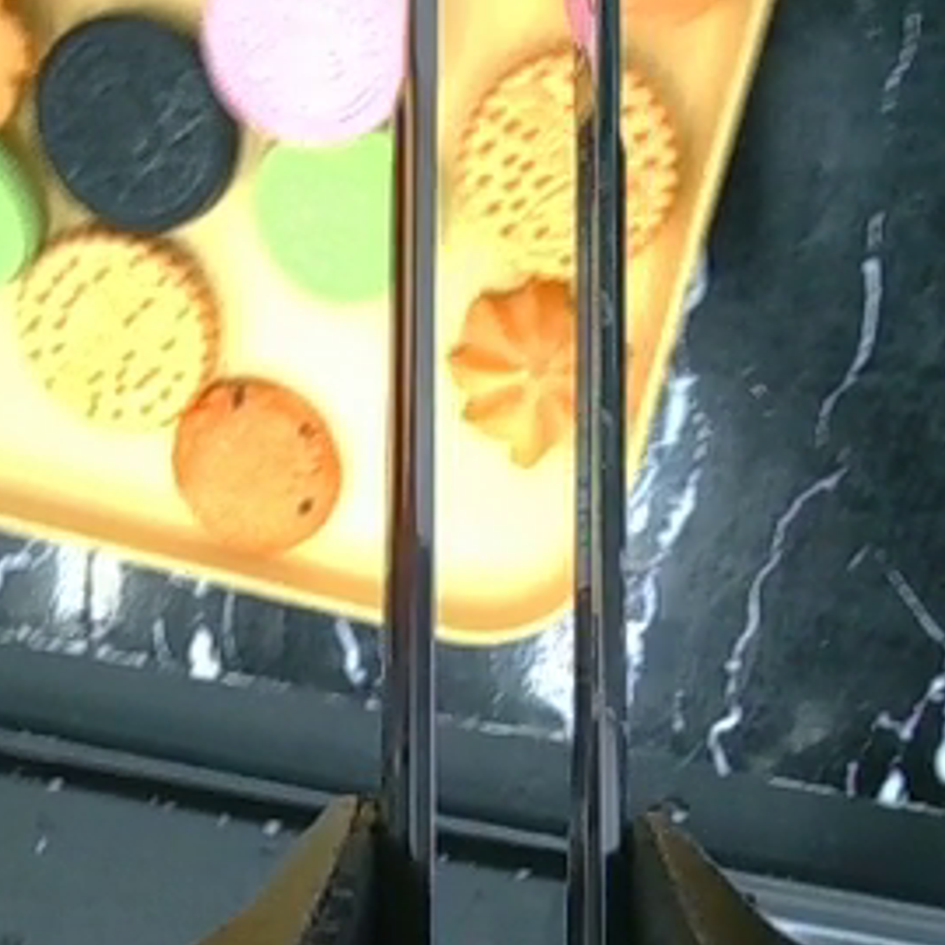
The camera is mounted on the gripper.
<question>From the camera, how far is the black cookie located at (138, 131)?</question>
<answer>0.300 m</answer>
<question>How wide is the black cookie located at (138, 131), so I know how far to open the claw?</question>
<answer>0.039 m</answer>
